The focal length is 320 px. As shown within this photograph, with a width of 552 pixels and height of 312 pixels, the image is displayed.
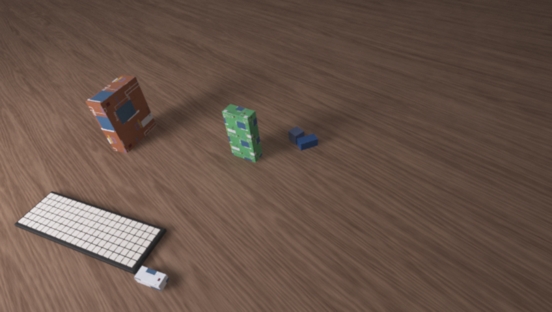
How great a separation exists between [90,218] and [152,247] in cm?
22.7

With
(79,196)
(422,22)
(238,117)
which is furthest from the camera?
(422,22)

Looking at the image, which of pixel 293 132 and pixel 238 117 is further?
pixel 293 132

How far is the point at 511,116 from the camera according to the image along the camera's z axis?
106.9cm

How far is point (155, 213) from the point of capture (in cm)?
89.8

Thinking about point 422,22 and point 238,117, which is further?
point 422,22

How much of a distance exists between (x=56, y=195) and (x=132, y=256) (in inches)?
14.85

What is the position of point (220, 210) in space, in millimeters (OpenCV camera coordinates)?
(-154, 152, 886)

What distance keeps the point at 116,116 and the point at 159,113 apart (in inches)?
9.89

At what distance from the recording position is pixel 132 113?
1.091 meters

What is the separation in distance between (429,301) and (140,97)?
1047 mm

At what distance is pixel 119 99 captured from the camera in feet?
3.372

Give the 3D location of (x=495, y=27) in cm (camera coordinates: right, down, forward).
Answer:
(108.5, -63.5, 156.8)

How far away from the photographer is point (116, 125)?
103.5 centimetres

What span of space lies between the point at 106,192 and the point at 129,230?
0.209 m

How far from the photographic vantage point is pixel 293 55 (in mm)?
1538

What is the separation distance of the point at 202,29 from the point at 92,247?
4.790ft

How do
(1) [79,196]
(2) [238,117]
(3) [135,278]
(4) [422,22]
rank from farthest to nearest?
1. (4) [422,22]
2. (1) [79,196]
3. (2) [238,117]
4. (3) [135,278]

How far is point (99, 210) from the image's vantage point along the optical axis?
90.3 cm

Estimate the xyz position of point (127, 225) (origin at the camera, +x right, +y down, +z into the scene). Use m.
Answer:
(-0.400, 0.189, 0.857)

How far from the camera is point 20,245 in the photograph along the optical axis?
2.817 feet

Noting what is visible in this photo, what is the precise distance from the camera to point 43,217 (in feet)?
2.971
